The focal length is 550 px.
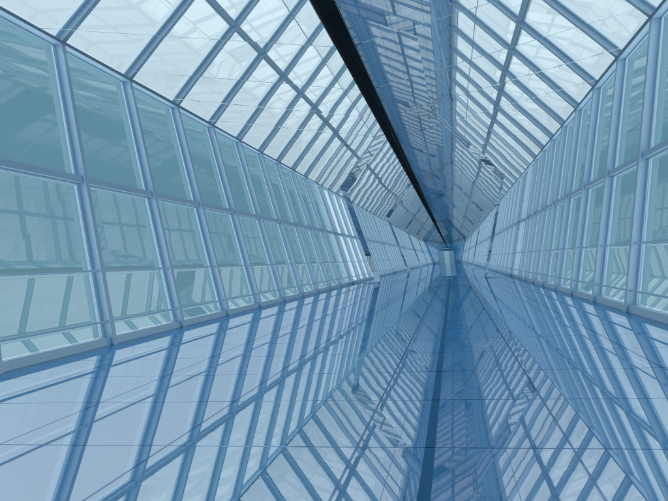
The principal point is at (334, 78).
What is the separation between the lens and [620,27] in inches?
363

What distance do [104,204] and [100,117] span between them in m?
7.46

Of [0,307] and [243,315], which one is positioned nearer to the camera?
[243,315]

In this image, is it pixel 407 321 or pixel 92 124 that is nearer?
pixel 407 321

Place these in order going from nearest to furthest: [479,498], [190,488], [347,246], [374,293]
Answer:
1. [479,498]
2. [190,488]
3. [374,293]
4. [347,246]

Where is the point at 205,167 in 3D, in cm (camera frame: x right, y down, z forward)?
(-828, 571, 3548)

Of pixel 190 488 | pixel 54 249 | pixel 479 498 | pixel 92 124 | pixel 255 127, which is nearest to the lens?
pixel 479 498

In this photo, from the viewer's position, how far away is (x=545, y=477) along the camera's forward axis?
223cm

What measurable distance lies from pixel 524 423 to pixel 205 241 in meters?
9.49

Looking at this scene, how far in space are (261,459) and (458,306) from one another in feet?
28.0

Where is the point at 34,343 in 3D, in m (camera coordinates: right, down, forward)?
(-20.78, 18.42, 38.38)

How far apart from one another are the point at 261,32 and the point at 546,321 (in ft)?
17.5

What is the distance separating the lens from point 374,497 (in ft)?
6.98

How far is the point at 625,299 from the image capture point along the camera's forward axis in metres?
7.97

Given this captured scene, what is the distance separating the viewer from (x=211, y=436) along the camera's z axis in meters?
3.02

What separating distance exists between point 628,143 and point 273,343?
23.5 m

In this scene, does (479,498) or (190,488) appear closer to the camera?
(479,498)

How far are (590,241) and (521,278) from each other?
323 cm

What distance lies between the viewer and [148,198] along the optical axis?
9.92 meters

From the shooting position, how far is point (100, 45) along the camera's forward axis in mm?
8746

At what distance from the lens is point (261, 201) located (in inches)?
1289

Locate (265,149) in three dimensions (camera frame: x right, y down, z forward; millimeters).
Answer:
(-2154, 2212, 17288)

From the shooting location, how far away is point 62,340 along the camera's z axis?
37327 mm
